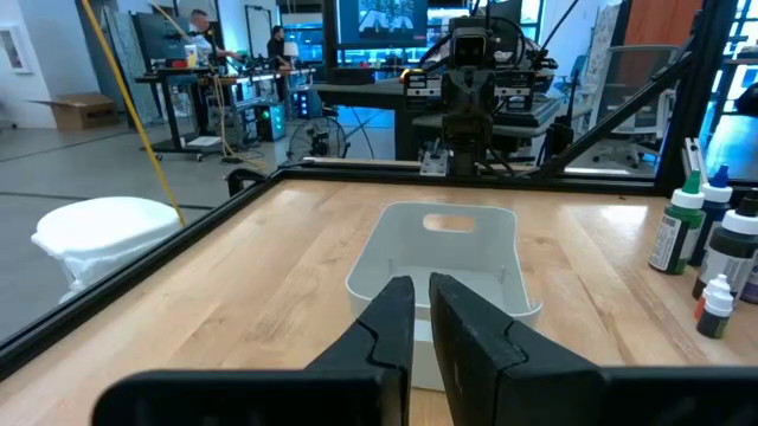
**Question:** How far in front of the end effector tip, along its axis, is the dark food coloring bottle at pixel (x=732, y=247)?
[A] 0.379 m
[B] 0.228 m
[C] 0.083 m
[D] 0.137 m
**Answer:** [B] 0.228 m

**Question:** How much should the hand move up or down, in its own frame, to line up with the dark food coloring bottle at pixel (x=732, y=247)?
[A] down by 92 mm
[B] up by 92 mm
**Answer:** [A] down by 92 mm

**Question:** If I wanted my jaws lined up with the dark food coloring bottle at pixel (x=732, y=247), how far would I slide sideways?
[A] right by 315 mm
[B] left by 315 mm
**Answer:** [A] right by 315 mm

